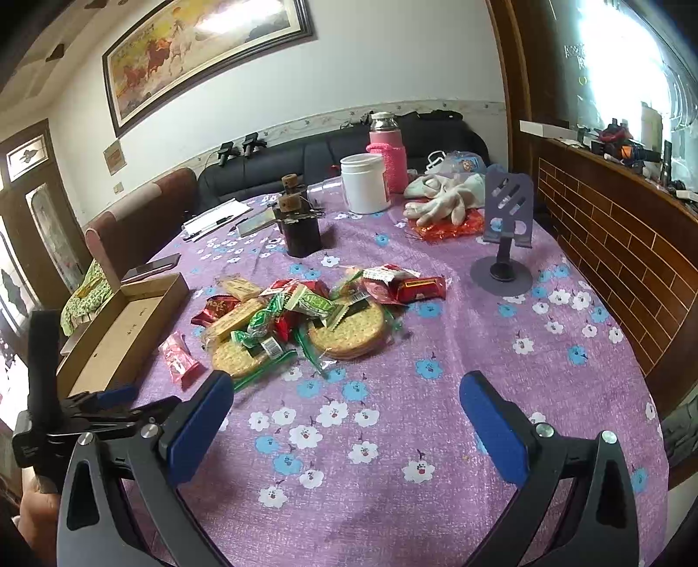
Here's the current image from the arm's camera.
**Question:** What's the spatial distance between the pink flask at pixel (386, 150) and point (437, 194) in centimetres?
**Answer:** About 14.3 centimetres

**Question:** Can you tell how far the box at pixel (117, 331) is from the camera in centimetres?
**Answer:** About 35.3 centimetres

**Question:** Camera-to-pink flask at pixel (386, 150) range in centimetres?
**Answer:** About 49.2 centimetres

**Question:** what depth is the purple phone stand at pixel (506, 227) at
Answer in centimetres.
**Answer:** About 25.2 centimetres

**Question:** So how far away from us is point (324, 319) in this picture in centimetres?
**Answer:** About 25.6 centimetres

